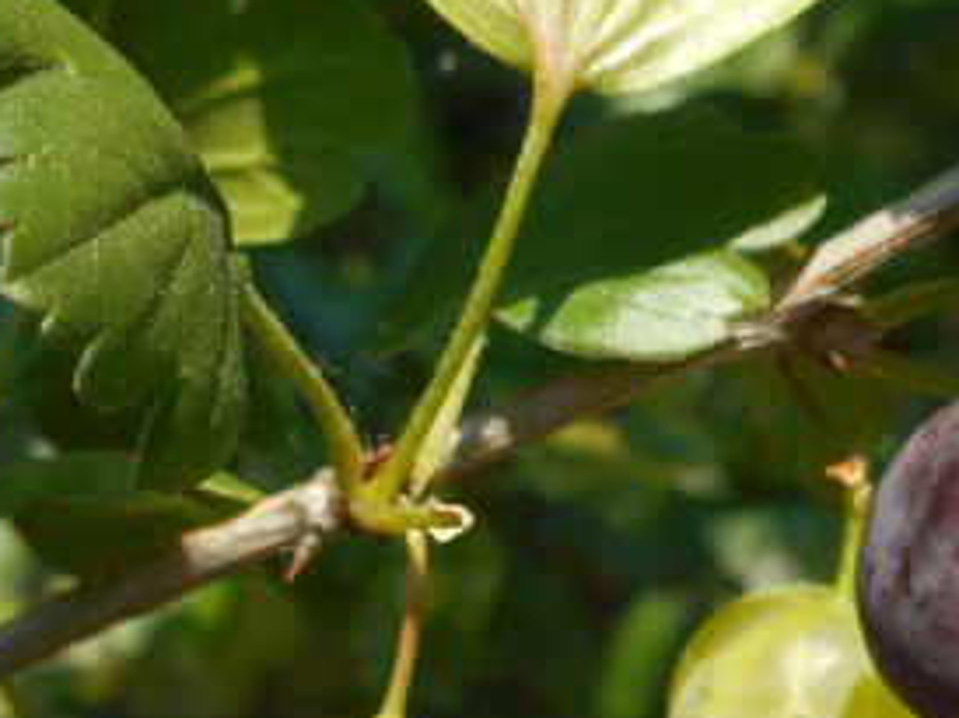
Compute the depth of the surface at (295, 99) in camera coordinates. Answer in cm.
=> 17.0
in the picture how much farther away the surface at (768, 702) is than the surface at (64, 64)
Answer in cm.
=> 2.2
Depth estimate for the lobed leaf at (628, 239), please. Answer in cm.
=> 16.5
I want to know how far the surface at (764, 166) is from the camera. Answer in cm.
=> 16.7
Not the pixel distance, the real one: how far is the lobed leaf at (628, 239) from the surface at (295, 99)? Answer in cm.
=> 1.9
